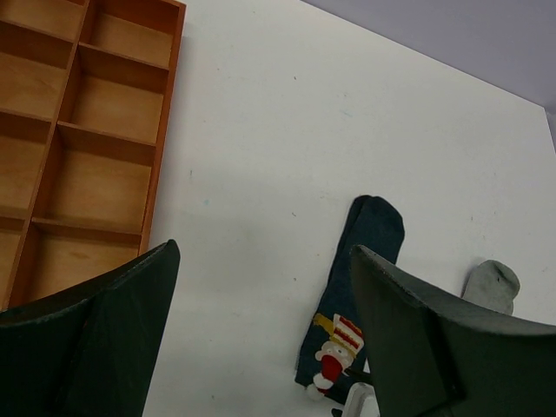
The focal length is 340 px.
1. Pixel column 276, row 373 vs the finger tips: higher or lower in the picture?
lower
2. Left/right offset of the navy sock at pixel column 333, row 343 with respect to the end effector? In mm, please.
right by 67 millimeters
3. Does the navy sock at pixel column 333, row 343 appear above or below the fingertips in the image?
below
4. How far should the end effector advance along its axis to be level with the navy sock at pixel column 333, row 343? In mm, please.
43 millimeters
